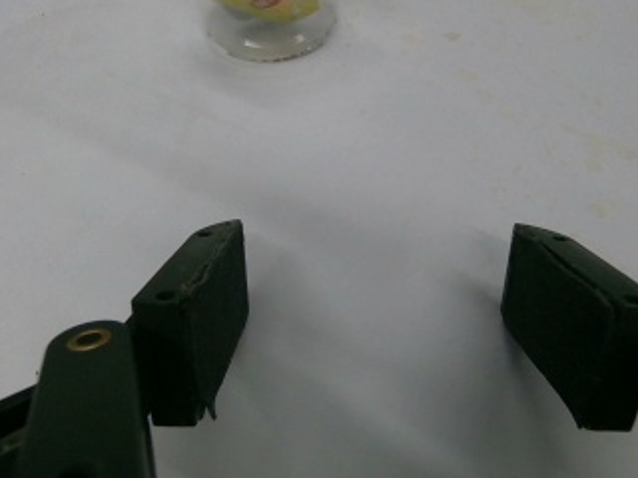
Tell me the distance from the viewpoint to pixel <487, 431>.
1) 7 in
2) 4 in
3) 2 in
2)
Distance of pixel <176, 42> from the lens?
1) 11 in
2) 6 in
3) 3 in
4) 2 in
2)
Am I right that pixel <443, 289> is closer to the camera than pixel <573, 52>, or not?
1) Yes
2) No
1)
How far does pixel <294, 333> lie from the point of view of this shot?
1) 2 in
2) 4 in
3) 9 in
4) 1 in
2)
